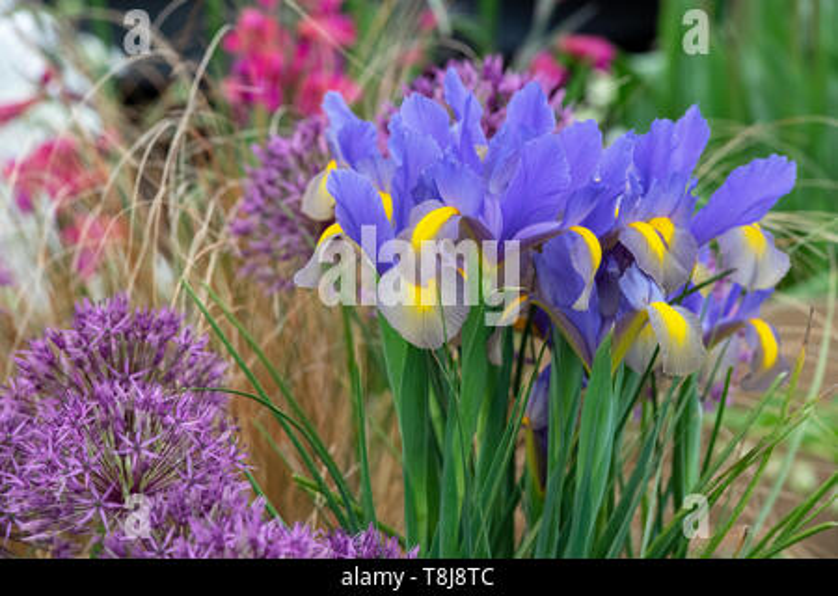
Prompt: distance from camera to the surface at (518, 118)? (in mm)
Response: Approximately 547 millimeters.

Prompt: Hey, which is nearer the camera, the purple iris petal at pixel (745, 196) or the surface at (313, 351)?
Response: The purple iris petal at pixel (745, 196).

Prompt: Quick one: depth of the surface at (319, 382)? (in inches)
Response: Approximately 30.1 inches.

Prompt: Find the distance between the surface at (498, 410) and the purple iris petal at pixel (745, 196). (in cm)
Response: Approximately 11.6 centimeters.

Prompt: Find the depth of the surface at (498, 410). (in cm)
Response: Approximately 56.8 centimeters.

